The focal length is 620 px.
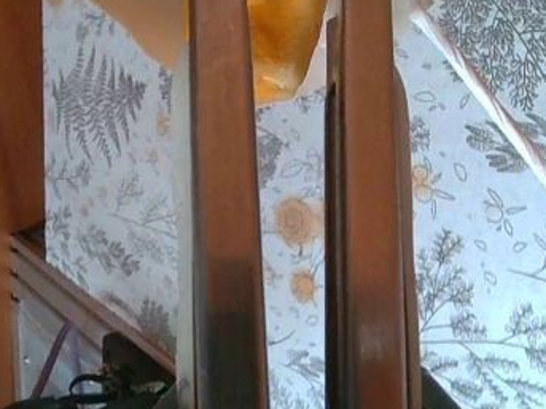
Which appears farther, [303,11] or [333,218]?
[303,11]

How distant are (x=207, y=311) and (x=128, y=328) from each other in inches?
18.71

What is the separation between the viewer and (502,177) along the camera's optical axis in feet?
0.868

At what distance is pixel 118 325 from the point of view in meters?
0.538

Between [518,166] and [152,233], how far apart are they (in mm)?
299

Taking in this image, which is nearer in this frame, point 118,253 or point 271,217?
point 271,217

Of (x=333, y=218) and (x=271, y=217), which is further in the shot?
(x=271, y=217)

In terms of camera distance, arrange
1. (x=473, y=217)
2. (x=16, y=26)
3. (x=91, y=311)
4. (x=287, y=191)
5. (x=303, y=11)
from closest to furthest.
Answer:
(x=303, y=11)
(x=473, y=217)
(x=287, y=191)
(x=91, y=311)
(x=16, y=26)

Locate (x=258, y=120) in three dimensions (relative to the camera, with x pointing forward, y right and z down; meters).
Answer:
(0.372, -0.009, -0.051)

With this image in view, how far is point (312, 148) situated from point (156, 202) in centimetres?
16.9

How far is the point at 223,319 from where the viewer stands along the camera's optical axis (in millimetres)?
76

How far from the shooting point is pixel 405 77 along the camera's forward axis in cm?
29.3

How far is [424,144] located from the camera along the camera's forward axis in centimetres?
29.0

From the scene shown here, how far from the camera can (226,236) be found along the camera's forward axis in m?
0.078

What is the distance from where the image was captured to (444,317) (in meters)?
0.297

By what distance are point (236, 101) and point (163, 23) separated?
9.9 centimetres

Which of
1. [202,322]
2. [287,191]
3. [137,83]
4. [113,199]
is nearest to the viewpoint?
[202,322]

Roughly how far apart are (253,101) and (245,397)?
37mm

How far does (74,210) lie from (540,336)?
432mm

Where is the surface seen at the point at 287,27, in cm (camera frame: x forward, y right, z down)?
(13.5, 0.3, -3.9)

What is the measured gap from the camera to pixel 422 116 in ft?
0.948

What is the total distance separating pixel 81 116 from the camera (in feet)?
1.755

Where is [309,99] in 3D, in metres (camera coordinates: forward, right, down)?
(0.339, 0.020, -0.058)
